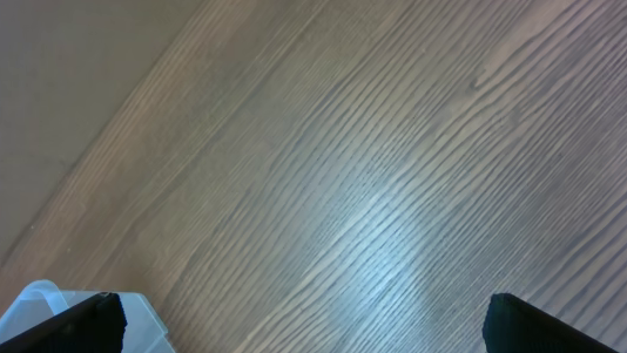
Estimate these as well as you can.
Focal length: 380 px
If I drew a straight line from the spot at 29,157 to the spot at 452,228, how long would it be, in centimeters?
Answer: Roughly 55.5 cm in a straight line.
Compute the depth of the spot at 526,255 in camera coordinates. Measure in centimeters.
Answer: That's 35.4 cm.
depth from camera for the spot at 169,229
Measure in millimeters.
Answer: Estimated at 489 mm.
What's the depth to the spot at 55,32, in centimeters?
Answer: Close to 44.2 cm.
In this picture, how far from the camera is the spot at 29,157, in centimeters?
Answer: About 51.3 cm.
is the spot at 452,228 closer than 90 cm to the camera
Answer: Yes
